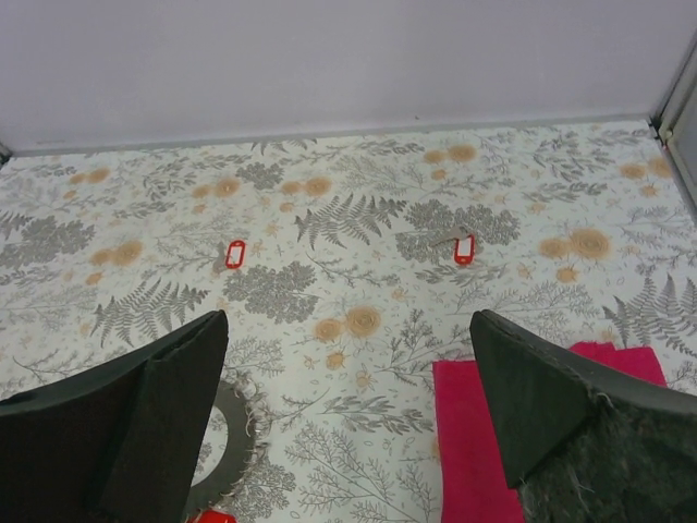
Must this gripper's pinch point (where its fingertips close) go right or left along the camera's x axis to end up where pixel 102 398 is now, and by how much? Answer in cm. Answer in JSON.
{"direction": "left", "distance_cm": 4.5}

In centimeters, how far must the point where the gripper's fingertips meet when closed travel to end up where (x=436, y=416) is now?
29.8

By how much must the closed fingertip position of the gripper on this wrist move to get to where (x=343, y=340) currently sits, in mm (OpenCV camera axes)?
(-9, 64, 324)

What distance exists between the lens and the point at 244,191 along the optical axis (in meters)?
0.648

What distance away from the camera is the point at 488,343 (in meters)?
0.135

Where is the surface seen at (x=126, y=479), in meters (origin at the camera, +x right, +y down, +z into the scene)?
(-0.045, 0.043, 0.084)

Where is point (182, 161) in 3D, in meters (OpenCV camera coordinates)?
(-0.287, -0.177, 0.718)

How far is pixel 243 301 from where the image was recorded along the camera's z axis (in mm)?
526

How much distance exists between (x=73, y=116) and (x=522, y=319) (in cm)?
82.0

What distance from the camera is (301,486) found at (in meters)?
0.392

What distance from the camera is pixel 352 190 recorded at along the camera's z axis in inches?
24.09

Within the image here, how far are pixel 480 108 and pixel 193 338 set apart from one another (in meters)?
0.652

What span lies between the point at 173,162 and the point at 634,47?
2.316 feet

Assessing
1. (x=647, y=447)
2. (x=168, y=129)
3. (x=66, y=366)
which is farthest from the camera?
(x=168, y=129)

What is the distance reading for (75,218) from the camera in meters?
0.675

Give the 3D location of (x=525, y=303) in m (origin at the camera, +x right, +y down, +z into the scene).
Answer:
(0.190, 0.041, 0.466)

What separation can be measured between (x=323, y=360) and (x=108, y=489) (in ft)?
1.282

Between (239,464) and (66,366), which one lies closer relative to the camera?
(239,464)

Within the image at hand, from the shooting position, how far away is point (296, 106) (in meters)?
0.694

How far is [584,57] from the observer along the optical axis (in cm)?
57.8

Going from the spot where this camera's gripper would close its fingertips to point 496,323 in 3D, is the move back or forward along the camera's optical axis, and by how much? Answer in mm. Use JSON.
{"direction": "back", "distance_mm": 19}

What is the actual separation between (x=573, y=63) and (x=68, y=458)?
70.1 cm

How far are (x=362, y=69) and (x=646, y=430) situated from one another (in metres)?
0.651

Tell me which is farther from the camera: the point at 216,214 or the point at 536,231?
the point at 216,214

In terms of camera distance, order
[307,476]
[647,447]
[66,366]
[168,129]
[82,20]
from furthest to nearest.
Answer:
[168,129] → [82,20] → [66,366] → [307,476] → [647,447]

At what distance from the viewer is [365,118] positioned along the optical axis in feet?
2.294
